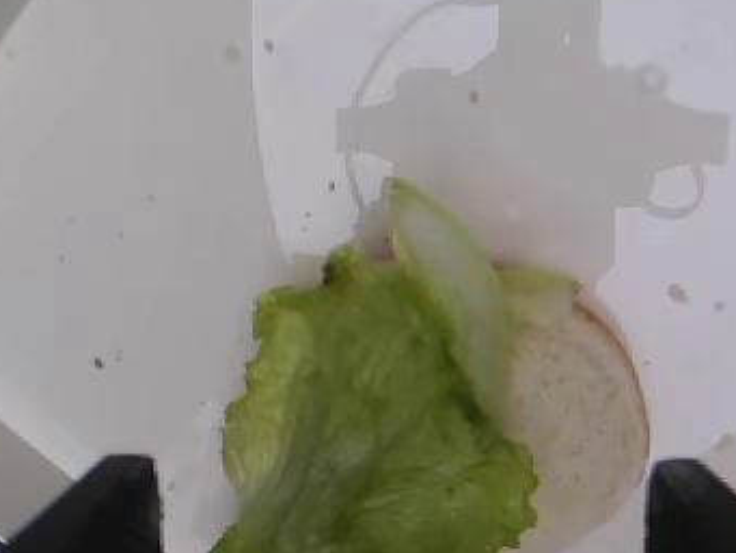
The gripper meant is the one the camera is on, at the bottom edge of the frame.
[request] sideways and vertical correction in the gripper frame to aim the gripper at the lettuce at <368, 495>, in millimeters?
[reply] Move 7 mm to the left and 62 mm down.
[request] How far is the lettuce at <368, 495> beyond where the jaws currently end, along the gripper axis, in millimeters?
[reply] 97 mm from the fingertips.
